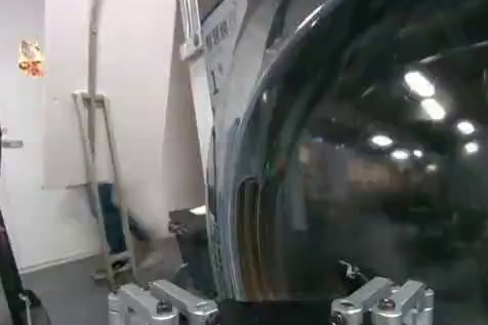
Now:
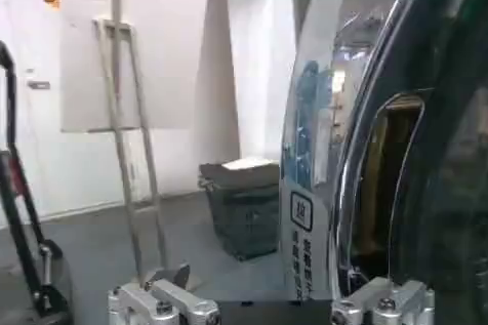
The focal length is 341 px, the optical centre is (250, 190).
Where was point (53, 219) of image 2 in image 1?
[28, 272]
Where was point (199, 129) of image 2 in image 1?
[169, 178]
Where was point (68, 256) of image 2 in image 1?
[45, 305]
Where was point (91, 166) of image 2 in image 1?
[64, 219]
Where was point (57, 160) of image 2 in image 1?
[30, 215]
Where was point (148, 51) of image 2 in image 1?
[120, 116]
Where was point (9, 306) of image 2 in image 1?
out of view
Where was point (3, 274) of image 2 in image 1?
out of view
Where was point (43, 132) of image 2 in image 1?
[16, 189]
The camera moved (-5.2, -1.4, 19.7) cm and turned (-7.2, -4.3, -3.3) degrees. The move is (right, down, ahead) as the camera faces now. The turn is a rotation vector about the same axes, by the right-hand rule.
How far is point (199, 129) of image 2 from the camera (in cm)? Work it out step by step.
In image 1: (169, 178)
Lens distortion: small
Without the rotation = (169, 178) rotated by (7.2, 4.3, 3.3) degrees = (197, 131)
Disparity in x = 197 - 199 = -2 px, too small to triangulate
Depth ≈ 318.1 cm
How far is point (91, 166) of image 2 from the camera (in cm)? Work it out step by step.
In image 1: (64, 219)
Lens distortion: small
Without the rotation = (64, 219) rotated by (7.2, 4.3, 3.3) degrees = (96, 166)
Disparity in x = 96 - 91 = 5 px, too small to triangulate
Depth ≈ 304.9 cm
